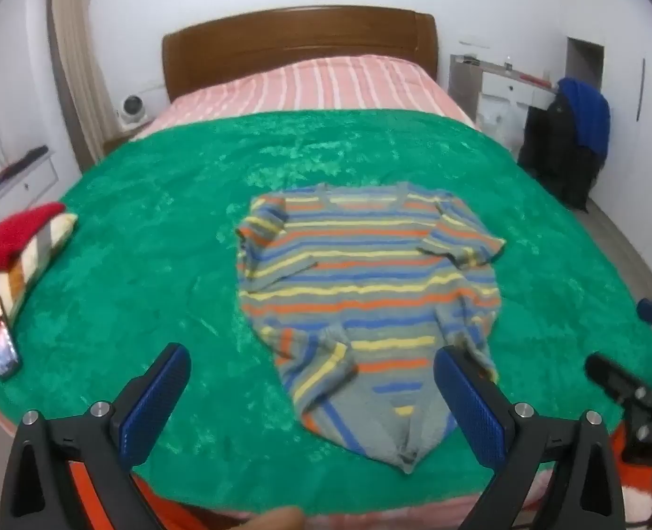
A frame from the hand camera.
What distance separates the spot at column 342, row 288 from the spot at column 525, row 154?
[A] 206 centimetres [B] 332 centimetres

A

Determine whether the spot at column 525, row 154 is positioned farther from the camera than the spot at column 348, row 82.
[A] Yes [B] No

A

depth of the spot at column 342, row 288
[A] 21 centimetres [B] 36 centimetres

B

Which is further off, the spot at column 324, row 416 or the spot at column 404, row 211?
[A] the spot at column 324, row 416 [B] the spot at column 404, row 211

B

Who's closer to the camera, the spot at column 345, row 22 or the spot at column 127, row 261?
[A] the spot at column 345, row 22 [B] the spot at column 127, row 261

B

